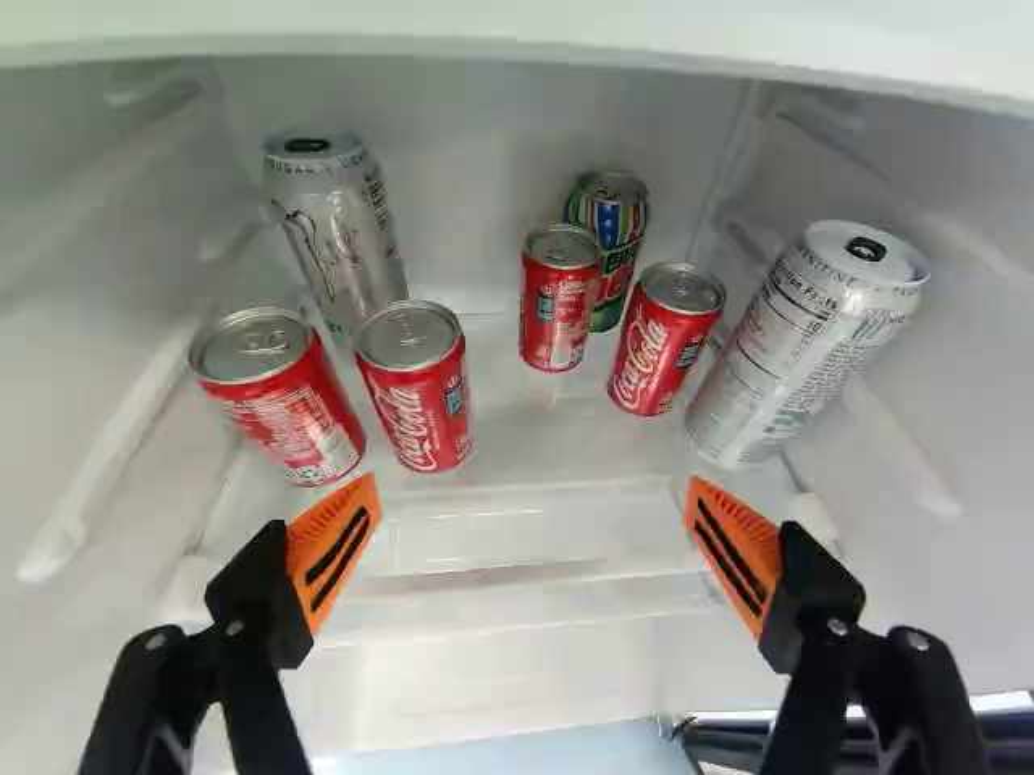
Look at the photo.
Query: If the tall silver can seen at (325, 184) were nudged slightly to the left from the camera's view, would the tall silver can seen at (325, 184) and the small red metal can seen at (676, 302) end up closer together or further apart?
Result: further apart
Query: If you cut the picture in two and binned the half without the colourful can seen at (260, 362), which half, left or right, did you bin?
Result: right
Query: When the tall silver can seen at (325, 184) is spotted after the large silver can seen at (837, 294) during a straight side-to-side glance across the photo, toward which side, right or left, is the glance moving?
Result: left
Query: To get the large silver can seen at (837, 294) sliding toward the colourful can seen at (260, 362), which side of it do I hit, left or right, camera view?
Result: right
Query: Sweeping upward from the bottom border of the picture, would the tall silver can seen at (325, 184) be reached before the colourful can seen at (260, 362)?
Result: no
